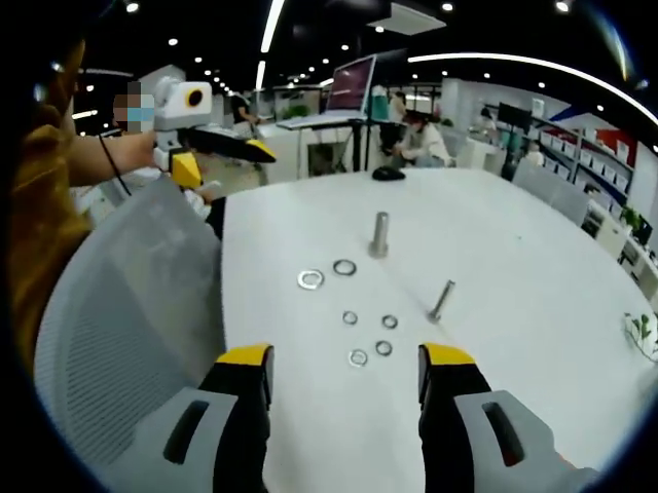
Estimate depth: the spot at pixel (314,289).
(A) 6.7 centimeters
(B) 13.4 centimeters
(C) 26.8 centimeters
(C) 26.8 centimeters
Estimate depth: the spot at pixel (398,245).
(A) 34.2 centimeters
(B) 65.1 centimeters
(A) 34.2 centimeters
Estimate depth: the spot at pixel (401,175).
(A) 94.6 centimeters
(B) 61.1 centimeters
(B) 61.1 centimeters
